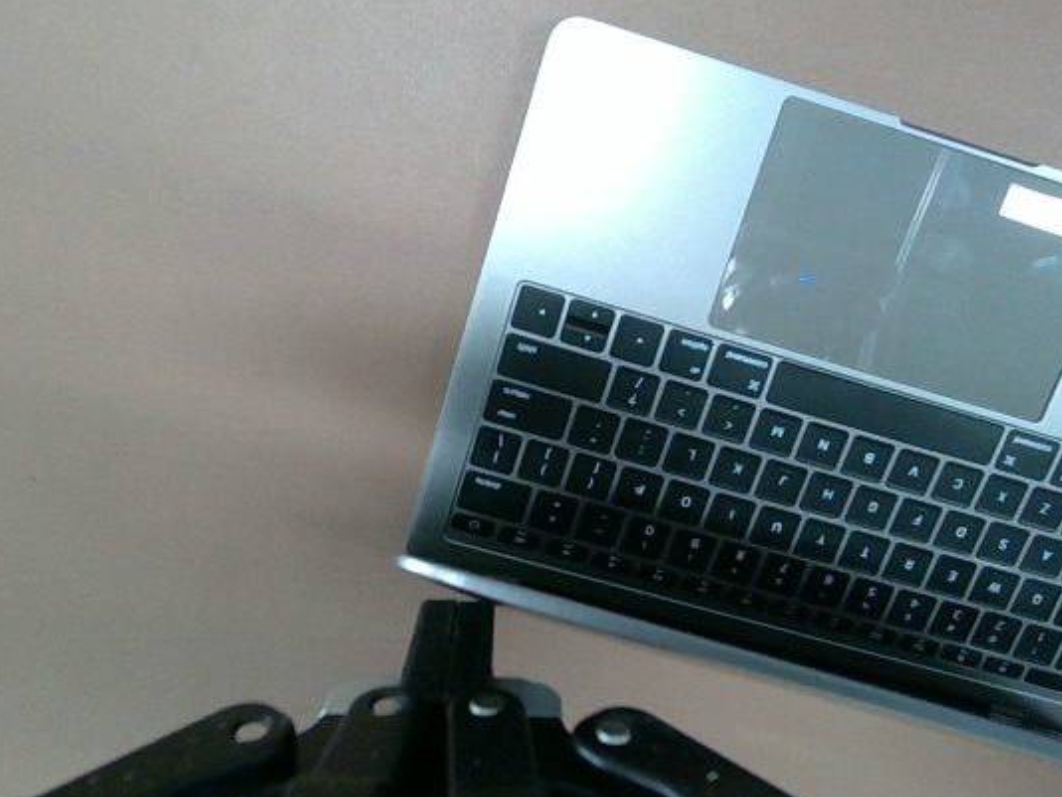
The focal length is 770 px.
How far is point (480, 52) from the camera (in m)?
0.268
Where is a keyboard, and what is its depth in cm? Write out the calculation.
Position in the image: (693, 468)
Edge pixels: (770, 625), (843, 377)
Size in pixels = sqrt((843 - 770)^2 + (625 - 377)^2) = 259 px
Real size ≈ 10.5 cm
Distance = focal length * real size / size in pixels = 770 * 10.5 / 259 = 31.2 cm
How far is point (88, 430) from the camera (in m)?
0.299
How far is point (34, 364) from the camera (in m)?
0.293
